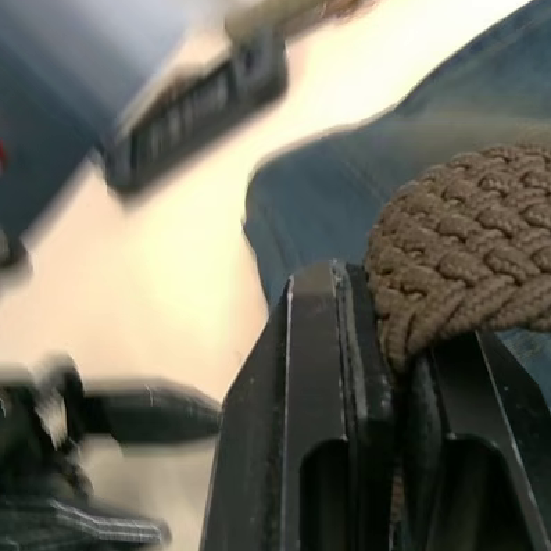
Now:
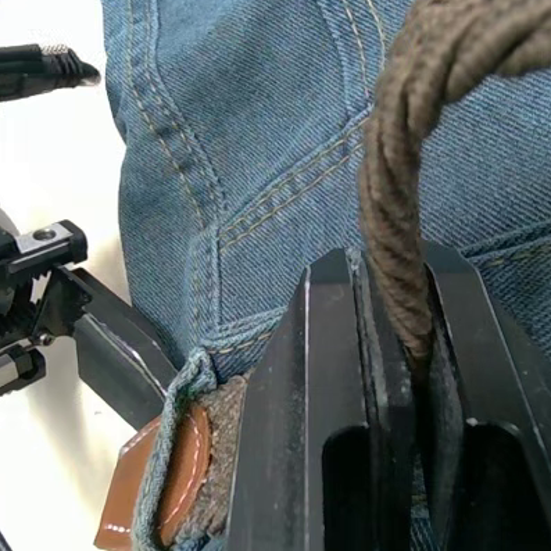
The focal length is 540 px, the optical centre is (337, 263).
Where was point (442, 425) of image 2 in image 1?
on the gripper
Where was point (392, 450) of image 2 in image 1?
on the gripper
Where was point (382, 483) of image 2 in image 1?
on the gripper
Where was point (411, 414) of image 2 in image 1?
on the gripper
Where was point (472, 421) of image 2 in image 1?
on the gripper
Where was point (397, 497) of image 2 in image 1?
on the gripper
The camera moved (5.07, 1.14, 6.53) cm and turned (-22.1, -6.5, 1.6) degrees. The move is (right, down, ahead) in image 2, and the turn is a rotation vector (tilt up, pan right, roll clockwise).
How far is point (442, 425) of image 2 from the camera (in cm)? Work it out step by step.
In image 1: it moves with the camera, so can't triangulate
Estimated depth: about 6.3 cm
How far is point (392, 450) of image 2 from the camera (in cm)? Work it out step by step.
In image 1: it moves with the camera, so can't triangulate
Estimated depth: about 6.0 cm
